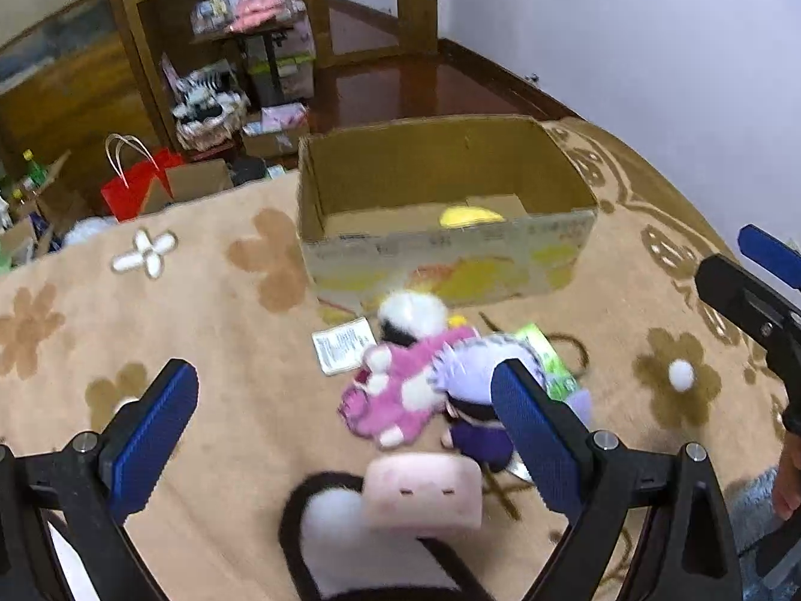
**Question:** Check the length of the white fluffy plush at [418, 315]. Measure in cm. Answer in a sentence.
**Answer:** It measures roughly 5.5 centimeters.

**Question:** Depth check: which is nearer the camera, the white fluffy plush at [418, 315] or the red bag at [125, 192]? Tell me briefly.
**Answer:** The white fluffy plush, I think.

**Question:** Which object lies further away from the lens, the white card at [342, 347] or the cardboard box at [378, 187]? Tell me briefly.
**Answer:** Farther: the cardboard box

